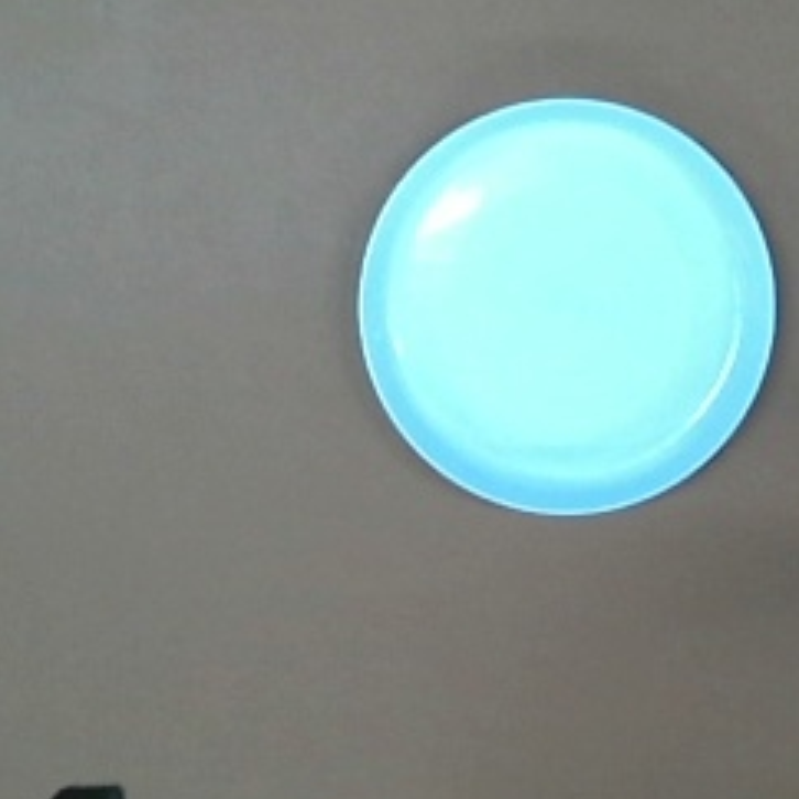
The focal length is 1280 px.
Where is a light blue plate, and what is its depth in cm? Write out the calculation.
Position in the image: (569, 265)
Edges: (361, 307), (774, 307)
Size in the image = 774 - 361 = 413 px
True size ≈ 18.5 cm
Distance from the camera = focal length × true size / size in the image = 1280 × 18.5 / 413 = 57.3 cm
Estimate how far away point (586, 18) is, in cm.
57.7
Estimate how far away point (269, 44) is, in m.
0.578
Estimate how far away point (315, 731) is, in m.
0.608
